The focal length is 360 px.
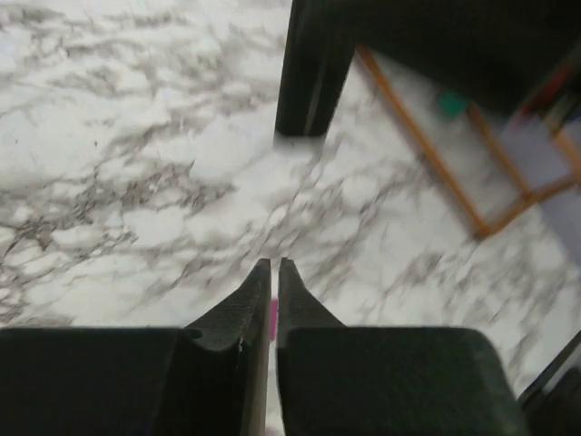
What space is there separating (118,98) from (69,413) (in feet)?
1.406

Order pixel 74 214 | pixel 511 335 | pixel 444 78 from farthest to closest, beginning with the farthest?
pixel 511 335 → pixel 74 214 → pixel 444 78

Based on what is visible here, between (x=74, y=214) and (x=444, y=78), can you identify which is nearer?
(x=444, y=78)

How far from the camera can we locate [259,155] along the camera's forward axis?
0.440 metres

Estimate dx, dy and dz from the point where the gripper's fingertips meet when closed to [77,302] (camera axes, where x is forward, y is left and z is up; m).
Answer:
(0.151, 0.177, -0.050)

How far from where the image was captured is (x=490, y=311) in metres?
0.507

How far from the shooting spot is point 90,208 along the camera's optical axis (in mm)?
333

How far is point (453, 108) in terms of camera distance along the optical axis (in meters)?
0.623

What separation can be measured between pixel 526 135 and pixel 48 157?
0.743m

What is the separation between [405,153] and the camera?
56.4 centimetres

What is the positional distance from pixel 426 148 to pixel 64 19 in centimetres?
51.0

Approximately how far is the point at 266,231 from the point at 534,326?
442 millimetres

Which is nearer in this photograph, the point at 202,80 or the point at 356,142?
the point at 202,80

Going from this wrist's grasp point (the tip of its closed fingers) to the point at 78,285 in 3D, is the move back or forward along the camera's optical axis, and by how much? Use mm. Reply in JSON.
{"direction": "forward", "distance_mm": 156}

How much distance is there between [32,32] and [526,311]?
74.1 centimetres

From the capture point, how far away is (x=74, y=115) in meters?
0.361

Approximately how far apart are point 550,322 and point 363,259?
1.160ft

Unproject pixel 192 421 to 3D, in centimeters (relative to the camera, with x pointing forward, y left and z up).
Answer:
(4.6, 1.3, -2.6)

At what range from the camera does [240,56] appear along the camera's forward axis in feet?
1.618

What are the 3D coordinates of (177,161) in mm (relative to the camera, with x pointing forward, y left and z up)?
(390, 128, 67)

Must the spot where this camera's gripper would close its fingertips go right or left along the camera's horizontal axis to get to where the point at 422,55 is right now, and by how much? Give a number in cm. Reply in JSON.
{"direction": "right", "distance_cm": 4.9}

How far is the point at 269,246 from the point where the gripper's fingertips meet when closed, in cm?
25.0

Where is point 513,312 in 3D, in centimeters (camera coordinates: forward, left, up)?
(52.7, -32.9, -13.4)

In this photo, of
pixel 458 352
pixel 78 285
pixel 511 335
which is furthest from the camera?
pixel 511 335

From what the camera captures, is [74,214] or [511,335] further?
[511,335]

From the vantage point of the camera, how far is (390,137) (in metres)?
0.563

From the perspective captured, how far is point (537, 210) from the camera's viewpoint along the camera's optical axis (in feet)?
2.182
